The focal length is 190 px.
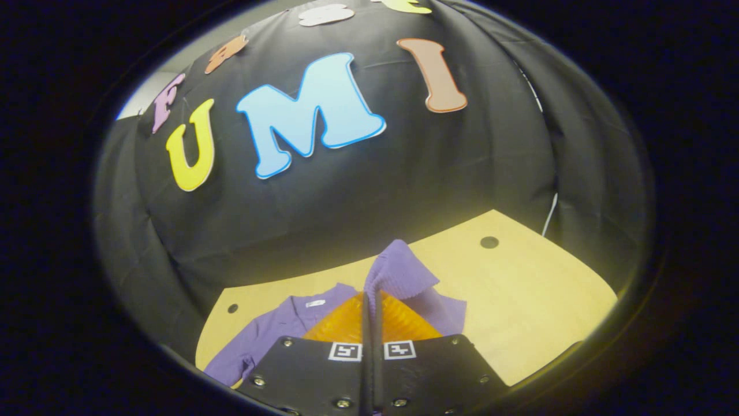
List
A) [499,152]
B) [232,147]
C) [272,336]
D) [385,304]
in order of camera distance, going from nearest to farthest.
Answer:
[385,304]
[272,336]
[232,147]
[499,152]

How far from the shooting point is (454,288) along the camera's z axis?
0.320 meters

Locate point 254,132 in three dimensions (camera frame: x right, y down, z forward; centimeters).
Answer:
(-29.6, -23.2, 36.6)

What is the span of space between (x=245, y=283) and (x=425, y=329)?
72.7cm

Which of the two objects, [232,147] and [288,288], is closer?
[232,147]

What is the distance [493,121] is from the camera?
0.398 meters

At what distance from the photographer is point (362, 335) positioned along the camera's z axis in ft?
0.251

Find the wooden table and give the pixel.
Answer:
[537, 300]

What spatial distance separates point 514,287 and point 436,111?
1.612ft

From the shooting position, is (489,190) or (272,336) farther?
(489,190)

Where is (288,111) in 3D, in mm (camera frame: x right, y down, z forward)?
(-198, -277, 353)

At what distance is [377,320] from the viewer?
9.3cm

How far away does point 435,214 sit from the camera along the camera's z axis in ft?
1.632

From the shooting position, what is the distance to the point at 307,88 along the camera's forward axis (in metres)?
0.333

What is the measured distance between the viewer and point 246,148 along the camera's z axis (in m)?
0.383

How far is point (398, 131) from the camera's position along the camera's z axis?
39.8 cm

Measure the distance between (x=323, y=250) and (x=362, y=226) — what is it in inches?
5.52

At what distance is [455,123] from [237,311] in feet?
2.953
